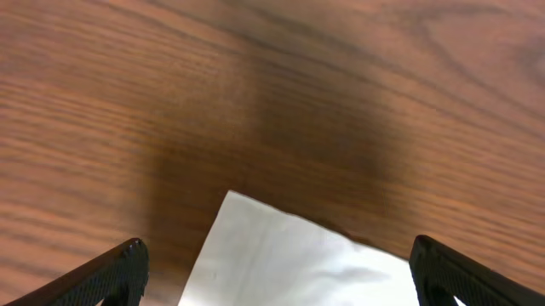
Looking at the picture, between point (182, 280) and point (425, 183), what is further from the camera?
point (425, 183)

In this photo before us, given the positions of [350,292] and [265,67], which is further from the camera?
[265,67]

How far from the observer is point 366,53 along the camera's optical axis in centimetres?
17.5

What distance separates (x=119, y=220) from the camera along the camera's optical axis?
0.448 ft

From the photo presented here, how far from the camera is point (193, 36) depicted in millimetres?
163

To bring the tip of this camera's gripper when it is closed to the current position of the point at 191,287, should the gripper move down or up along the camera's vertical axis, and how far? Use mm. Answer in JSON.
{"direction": "down", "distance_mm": 32}

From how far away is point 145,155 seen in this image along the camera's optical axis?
145mm

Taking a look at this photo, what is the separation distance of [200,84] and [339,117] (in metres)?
0.082

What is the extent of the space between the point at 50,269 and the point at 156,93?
0.099m

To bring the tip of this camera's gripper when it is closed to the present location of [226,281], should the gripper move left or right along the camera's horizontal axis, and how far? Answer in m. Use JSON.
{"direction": "left", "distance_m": 0.023}

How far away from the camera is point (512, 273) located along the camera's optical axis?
0.156 meters

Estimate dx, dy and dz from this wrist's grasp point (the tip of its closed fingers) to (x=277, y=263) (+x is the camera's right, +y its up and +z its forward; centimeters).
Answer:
(0.2, -2.3, 4.6)

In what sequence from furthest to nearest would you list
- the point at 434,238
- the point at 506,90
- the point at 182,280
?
1. the point at 506,90
2. the point at 434,238
3. the point at 182,280

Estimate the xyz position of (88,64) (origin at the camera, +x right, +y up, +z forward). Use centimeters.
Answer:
(-10.4, 5.0, 15.2)

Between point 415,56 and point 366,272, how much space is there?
0.138m

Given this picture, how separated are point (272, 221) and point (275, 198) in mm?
12

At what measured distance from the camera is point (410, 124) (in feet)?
0.551

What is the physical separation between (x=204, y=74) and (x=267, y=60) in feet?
0.125

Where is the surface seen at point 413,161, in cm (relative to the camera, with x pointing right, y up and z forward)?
(8.2, -0.4, 16.3)

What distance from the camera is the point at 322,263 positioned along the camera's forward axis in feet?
0.473

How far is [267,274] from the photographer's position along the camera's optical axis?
0.140 m

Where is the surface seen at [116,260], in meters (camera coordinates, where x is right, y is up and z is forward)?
(-0.045, -0.030, 0.077)

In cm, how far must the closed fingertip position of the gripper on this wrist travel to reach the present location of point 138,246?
4.4

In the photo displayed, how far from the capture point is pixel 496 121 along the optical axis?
17.6cm

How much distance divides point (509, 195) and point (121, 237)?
22.1 centimetres

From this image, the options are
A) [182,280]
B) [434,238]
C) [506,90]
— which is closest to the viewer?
[182,280]

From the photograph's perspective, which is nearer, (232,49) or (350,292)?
(350,292)
